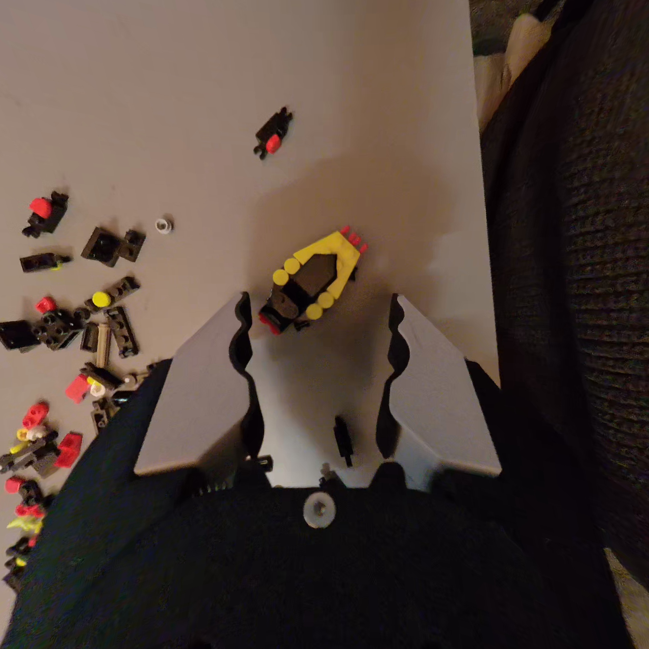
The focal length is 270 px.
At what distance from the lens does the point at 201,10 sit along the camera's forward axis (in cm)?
13.9

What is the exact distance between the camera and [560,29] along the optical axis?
18.1 centimetres

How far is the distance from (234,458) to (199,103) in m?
0.174

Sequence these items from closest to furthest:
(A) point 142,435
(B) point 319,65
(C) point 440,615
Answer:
(C) point 440,615
(A) point 142,435
(B) point 319,65

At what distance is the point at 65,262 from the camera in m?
0.148

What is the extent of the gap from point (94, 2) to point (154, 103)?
0.174ft

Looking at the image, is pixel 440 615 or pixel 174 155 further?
pixel 174 155

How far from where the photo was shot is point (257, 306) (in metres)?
0.156

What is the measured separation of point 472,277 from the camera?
6.22 inches

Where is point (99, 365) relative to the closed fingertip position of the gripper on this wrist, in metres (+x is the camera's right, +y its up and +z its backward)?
(-0.126, -0.037, 0.000)

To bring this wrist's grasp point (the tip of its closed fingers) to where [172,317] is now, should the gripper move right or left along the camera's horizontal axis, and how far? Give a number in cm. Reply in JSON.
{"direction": "left", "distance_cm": 8.7}

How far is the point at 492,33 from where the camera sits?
77.5 centimetres

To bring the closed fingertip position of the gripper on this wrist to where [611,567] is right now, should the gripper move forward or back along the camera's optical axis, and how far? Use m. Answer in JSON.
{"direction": "forward", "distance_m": 0.604}

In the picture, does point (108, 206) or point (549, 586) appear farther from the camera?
point (108, 206)

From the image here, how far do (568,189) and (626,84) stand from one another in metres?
0.042

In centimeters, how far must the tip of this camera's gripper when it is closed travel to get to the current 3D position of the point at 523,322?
11.4

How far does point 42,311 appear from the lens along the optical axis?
149 mm

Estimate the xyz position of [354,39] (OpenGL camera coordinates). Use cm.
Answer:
(1.6, 14.9, -14.2)

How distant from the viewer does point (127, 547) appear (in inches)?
1.89

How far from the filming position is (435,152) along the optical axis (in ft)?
0.492

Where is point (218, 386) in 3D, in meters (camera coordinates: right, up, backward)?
(-0.031, -0.018, -0.081)

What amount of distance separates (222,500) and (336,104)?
180 mm

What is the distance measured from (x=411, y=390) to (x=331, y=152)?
134 mm

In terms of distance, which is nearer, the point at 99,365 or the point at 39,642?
the point at 39,642

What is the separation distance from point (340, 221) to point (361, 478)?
6.10 inches

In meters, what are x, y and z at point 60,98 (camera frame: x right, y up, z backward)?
(-0.137, 0.117, -0.141)

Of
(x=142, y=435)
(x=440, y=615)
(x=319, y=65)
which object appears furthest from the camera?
(x=319, y=65)
